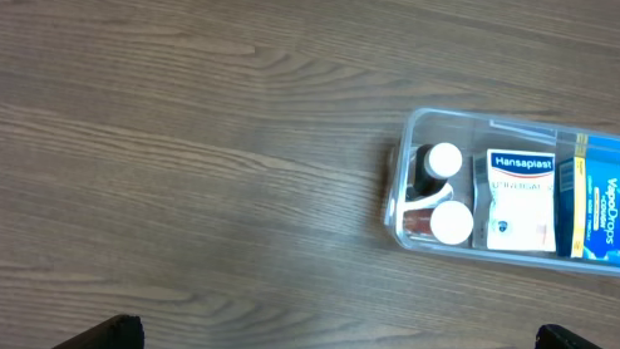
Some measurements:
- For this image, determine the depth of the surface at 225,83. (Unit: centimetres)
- about 47.4 cm
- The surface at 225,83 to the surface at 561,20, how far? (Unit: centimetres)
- about 42.3 cm
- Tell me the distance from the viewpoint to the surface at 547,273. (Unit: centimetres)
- about 45.2 cm
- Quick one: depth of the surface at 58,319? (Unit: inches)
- about 17.0 in
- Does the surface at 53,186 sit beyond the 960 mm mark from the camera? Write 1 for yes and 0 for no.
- 0
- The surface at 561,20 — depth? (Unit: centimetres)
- about 49.9 cm
